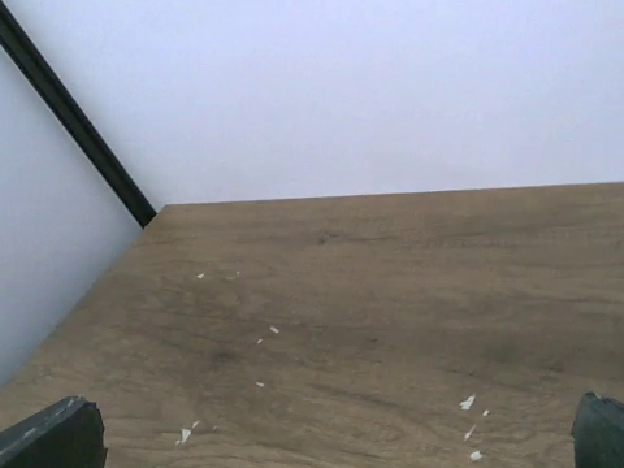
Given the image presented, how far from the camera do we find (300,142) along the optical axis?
69.8 centimetres

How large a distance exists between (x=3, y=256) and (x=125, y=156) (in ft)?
0.822

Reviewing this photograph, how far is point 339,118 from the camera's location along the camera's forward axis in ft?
2.115

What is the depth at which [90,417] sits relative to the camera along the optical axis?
9.1 centimetres

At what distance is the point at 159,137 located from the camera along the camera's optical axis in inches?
32.06

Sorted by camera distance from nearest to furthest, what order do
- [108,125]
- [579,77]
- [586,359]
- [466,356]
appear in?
[586,359]
[466,356]
[579,77]
[108,125]

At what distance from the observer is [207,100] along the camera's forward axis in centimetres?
71.7

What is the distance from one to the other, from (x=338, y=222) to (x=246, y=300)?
0.160 m

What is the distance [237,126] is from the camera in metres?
0.729

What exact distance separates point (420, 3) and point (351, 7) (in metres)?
0.075

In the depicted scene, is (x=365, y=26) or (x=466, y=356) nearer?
(x=466, y=356)

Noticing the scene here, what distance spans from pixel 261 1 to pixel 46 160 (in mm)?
461

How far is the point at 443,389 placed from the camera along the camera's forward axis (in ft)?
1.403

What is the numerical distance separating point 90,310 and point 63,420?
734 millimetres

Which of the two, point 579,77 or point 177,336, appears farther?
point 177,336

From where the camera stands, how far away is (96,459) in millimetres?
93

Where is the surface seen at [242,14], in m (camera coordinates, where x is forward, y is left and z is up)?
(0.600, 0.081, 0.256)

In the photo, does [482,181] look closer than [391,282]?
No

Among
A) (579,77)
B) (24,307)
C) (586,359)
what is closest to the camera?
(586,359)

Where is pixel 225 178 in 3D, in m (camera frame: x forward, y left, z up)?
(0.818, 0.137, 0.088)

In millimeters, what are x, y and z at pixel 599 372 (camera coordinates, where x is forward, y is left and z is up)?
(384, -226, -108)

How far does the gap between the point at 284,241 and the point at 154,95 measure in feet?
0.967

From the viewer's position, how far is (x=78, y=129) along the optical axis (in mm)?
846
